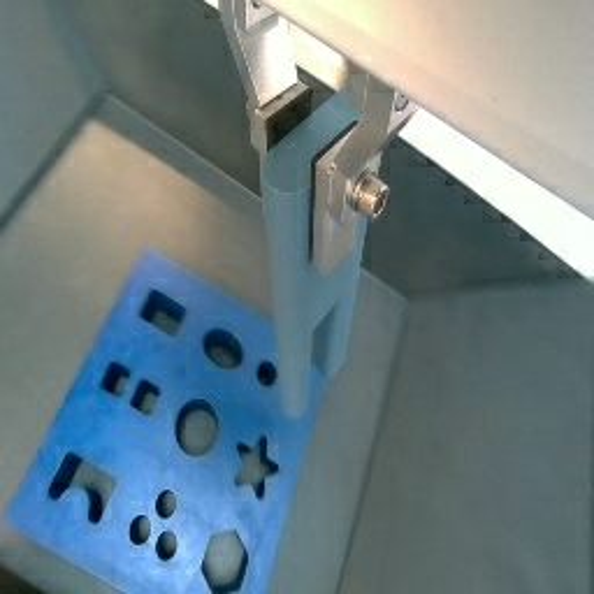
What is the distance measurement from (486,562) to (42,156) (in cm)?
59.6

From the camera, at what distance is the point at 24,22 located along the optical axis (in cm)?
43.2

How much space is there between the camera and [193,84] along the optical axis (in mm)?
457

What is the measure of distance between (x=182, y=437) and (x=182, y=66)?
0.34 m

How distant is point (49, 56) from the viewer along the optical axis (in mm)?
453

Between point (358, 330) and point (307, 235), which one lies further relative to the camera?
point (358, 330)

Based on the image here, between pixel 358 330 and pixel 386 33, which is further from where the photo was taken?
pixel 358 330

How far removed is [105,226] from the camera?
452 millimetres

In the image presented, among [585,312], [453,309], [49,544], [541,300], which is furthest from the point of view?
[453,309]

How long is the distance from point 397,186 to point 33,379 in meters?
0.44

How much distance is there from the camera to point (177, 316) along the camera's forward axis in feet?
1.38

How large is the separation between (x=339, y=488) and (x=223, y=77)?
39.4 centimetres

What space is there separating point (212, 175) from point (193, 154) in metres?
0.04

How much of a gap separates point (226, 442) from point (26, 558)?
0.660ft

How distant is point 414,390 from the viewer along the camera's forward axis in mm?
448

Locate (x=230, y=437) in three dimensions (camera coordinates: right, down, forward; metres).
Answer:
(-0.060, 0.106, 0.365)

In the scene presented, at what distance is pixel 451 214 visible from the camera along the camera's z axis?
42.7cm

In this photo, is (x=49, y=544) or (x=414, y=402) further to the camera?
(x=414, y=402)

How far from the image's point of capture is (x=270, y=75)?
117mm

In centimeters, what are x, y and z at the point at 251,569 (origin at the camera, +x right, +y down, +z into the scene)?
(-3.6, 19.0, 33.4)

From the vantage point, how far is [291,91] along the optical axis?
0.12 meters

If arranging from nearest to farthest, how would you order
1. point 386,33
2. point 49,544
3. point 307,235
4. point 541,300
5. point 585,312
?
point 386,33 < point 307,235 < point 49,544 < point 585,312 < point 541,300

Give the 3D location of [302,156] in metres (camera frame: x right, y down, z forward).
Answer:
(0.004, -0.035, 0.121)
